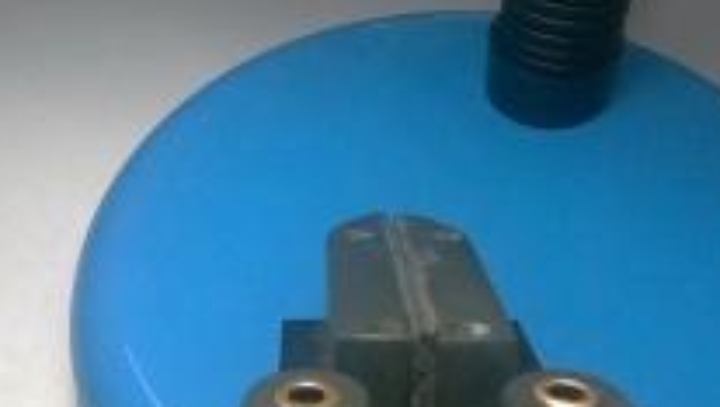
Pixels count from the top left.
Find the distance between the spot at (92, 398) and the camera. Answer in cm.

11cm

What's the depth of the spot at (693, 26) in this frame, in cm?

20cm

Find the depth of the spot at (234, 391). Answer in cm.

11cm

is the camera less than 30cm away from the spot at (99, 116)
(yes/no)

yes

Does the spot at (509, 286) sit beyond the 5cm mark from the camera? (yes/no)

yes

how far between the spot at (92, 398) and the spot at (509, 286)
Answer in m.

0.07m

